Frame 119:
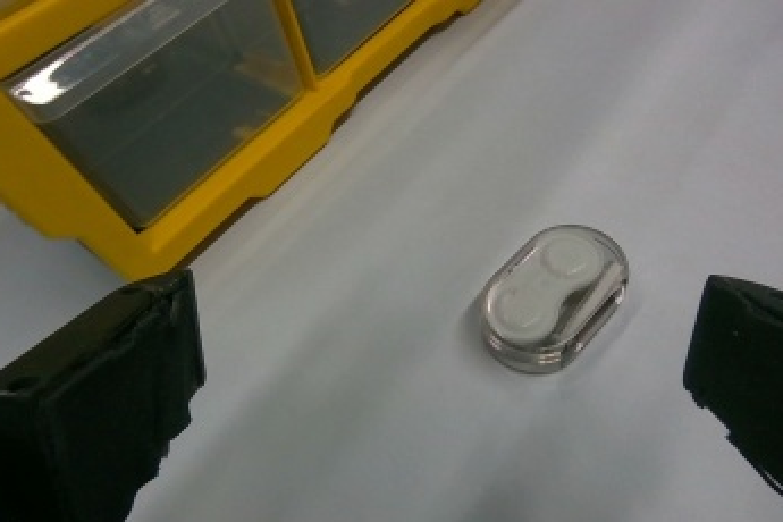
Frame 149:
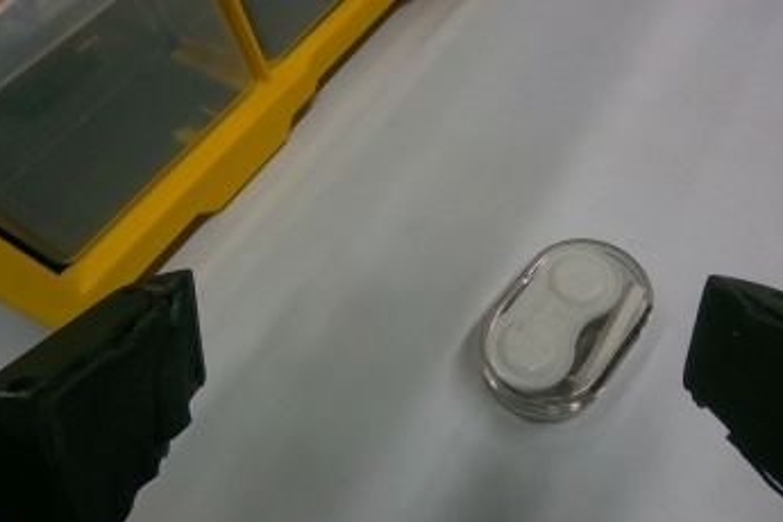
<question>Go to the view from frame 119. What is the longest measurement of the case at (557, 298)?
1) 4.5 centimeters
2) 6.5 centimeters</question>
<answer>2</answer>
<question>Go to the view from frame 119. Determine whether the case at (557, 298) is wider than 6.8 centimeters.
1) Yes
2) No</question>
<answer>2</answer>
